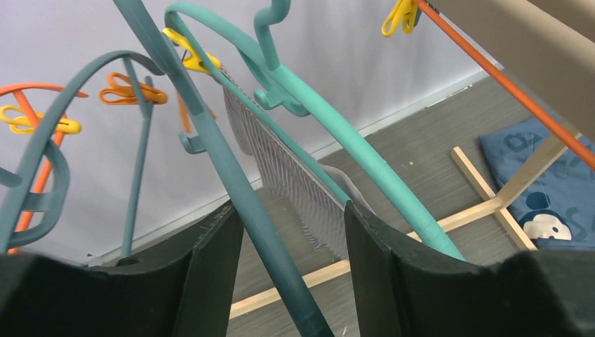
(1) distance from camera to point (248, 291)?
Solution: 573 millimetres
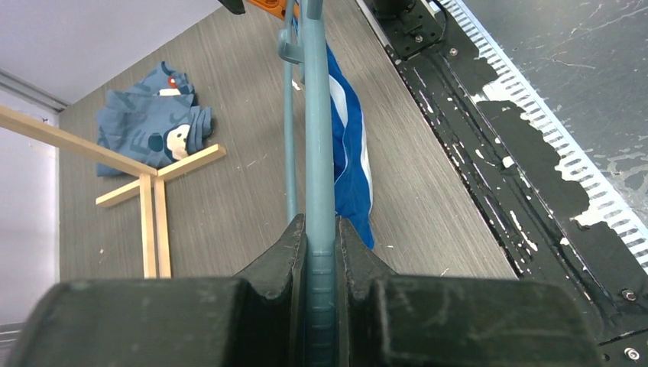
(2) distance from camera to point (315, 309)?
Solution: 108 millimetres
